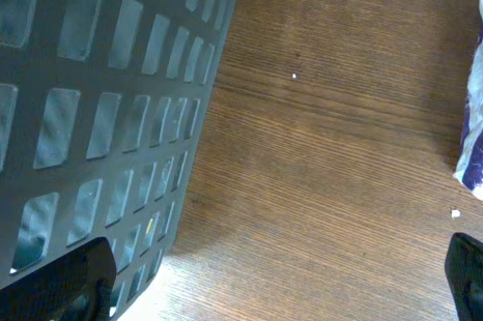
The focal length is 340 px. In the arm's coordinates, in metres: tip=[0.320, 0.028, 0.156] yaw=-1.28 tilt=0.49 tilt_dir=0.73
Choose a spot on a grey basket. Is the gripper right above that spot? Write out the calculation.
Grey basket: pixel (91, 25)
Spot straight below the gripper: (330, 176)
Offset right in the picture: about -0.066 m
Offset up in the picture: about 0.070 m
Picture right, in the arm's axes = (cos(yaw), sin(yaw)) = (cos(-1.28), sin(-1.28)) = (0.287, -0.958)
Picture up, in the arm's axes = (-sin(yaw), cos(yaw)) = (0.958, 0.287)
Move = offset right * picture right + offset up * picture up = -0.066 * (0.287, -0.958) + 0.070 * (0.958, 0.287) = (0.048, 0.083) m
New position = tip + move = (0.320, 0.028) + (0.048, 0.083) = (0.368, 0.111) m
Length of the move = sqrt(0.048^2 + 0.083^2) = 0.096 m
Lined up (within 0.02 m)? 0.096 >= 0.02, so no
